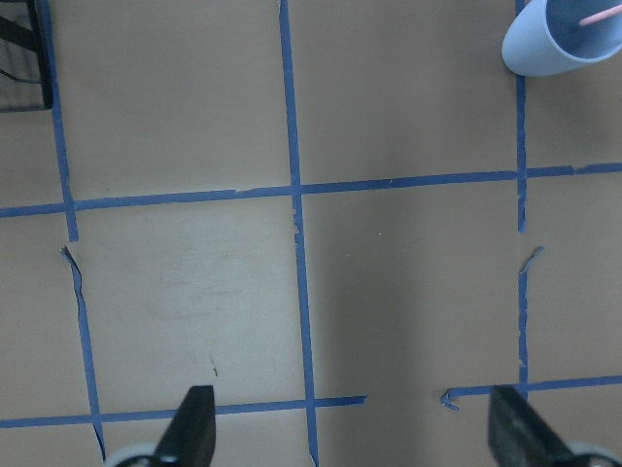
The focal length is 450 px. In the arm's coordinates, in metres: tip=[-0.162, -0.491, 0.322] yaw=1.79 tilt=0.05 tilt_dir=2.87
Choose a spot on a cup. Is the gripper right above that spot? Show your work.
Cup: pixel (545, 43)
Going straight down, the gripper lands at: (320, 266)
Gap right in the picture ≈ 0.185 m
Gap up in the picture ≈ 0.196 m
Picture right, in the arm's axes = (cos(yaw), sin(yaw)) = (cos(1.79), sin(1.79)) = (-0.217, 0.976)
Picture up, in the arm's axes = (-sin(yaw), cos(yaw)) = (-0.976, -0.217)
Move = gap right × picture right + gap up × picture up = 0.185 × (-0.217, 0.976) + 0.196 × (-0.976, -0.217) = (-0.231, 0.138) m
Target = tip + move = (-0.162, -0.491) + (-0.231, 0.138) = (-0.393, -0.353) m
Length of the move = √((-0.231)² + 0.138²) = 0.269 m
Lined up (within 0.02 m)? 0.269 ≥ 0.02, so no
